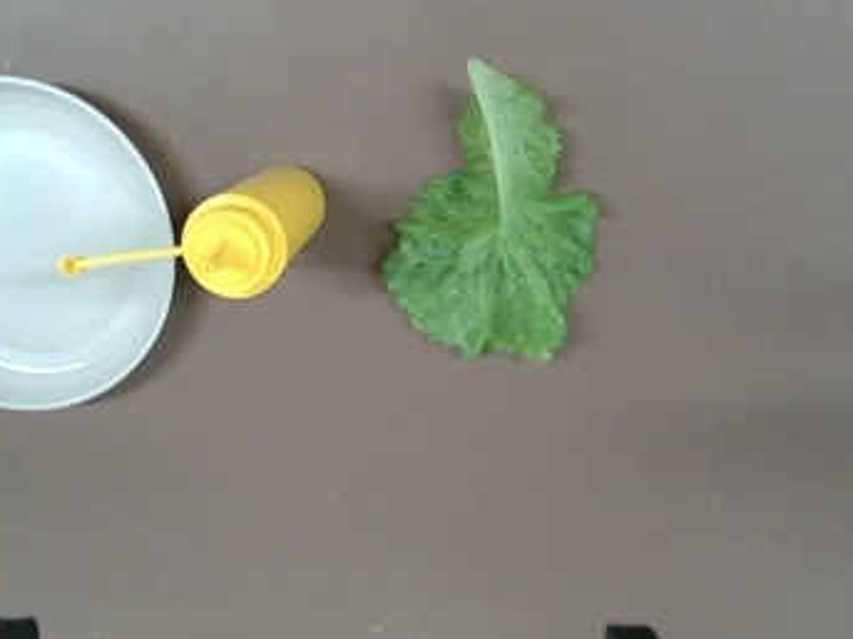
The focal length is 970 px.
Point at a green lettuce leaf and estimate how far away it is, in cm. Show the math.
Pixel: (491, 257)
Edges: (451, 346), (551, 123)
Span in the image = √((551 − 451)² + (346 − 123)²) = 244 px
Real span ≈ 13.9 cm
Depth = focal length × real span / span in the image = 970 × 13.9 / 244 = 55.3 cm
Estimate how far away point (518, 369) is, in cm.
57.5
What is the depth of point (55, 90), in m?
0.54
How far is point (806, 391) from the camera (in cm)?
56.0
